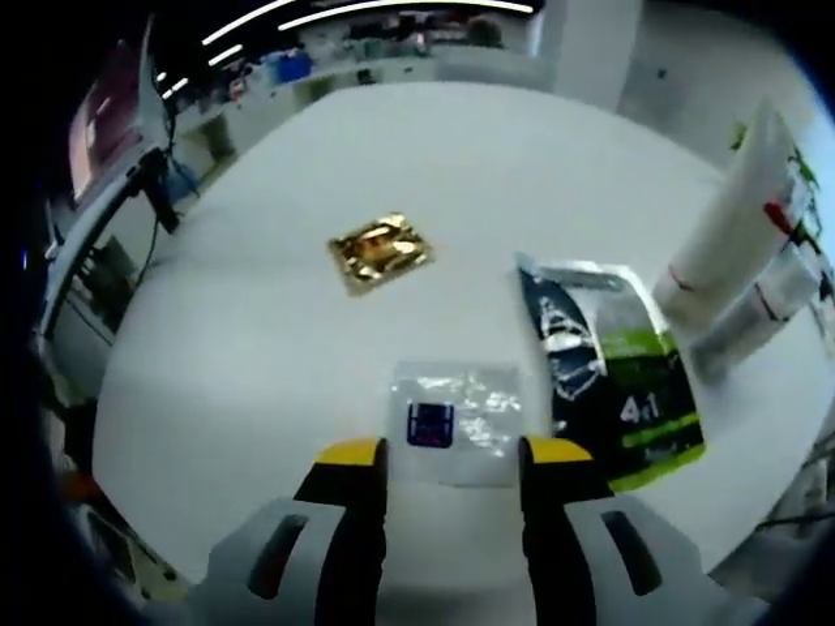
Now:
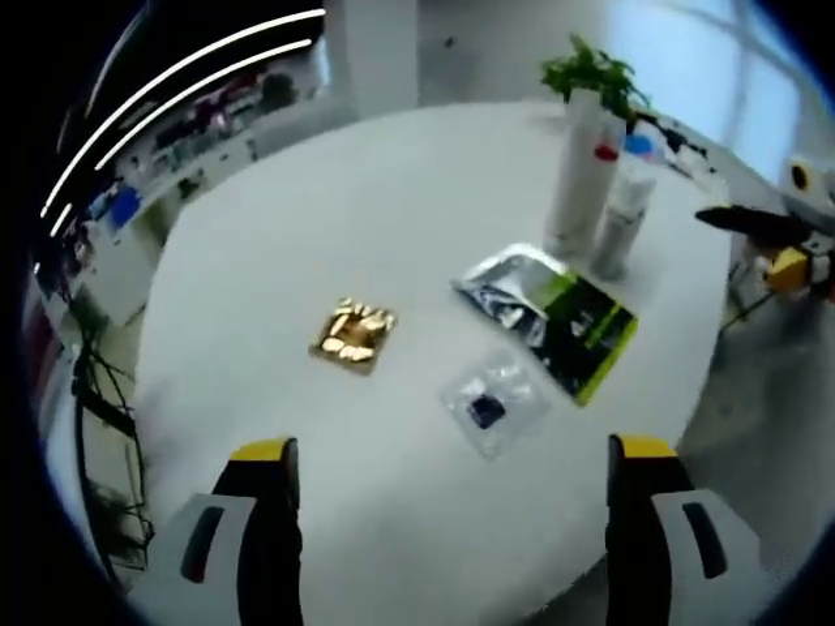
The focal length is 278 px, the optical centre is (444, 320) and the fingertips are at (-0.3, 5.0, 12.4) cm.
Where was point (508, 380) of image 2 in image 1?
[489, 411]
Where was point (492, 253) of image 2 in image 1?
[590, 260]
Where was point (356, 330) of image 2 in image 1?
[383, 247]
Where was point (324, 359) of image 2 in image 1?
[334, 257]
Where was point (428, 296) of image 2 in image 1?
[483, 260]
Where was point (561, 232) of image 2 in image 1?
[687, 280]
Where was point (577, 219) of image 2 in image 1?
[714, 276]
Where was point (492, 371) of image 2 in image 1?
[480, 386]
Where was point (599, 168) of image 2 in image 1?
[764, 230]
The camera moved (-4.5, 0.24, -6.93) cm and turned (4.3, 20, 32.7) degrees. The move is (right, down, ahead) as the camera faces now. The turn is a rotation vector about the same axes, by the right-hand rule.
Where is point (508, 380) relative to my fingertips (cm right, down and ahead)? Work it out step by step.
Match in image 1: (489, 411)
Lens distortion: small
Without the rotation = (489, 411) rotated by (-4.3, -20, -32.7) degrees = (444, 419)
Parallax in x = 444 − 508 = -64 px
Pixels from centre = 444 − 444 = 0 px
Depth = (focal length × move right − pixels from centre × move ahead) ÷ parallax = (278 × (-4.5) − 0 × (-6.93)) ÷ (-64) = (-1251 − 0) ÷ (-64) = -1251 ÷ (-64) = 19.5 cm
Right of the camera = (x − centre x) × depth ÷ focal length = (508 − 444) × 19.5 ÷ 278 = 4.5 cm
Down from the camera = (y − centre y) × depth ÷ focal length = (380 − 320) × 19.5 ÷ 278 = 4.2 cm
Offset = (right, down, depth) − fingertips = (4.5, 4.2, 19.5) − (-0.3, 5.0, 12.4) = (4.8, -0.8, 7.1) cm
Between the fingers? no
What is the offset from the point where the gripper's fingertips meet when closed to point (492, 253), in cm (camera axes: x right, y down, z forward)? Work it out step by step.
Match in image 1: (590, 260)
Lens distortion: too large to triangulate
Estimated depth ≈ 29.2 cm
Right of the camera ≈ 5.2 cm
Down from the camera ≈ -7.3 cm
Offset = (right, down, depth) − fingertips = (5.2, -7.3, 29.2) − (-0.3, 5.0, 12.4) = (5.5, -12.3, 16.8) cm
Between the fingers? no
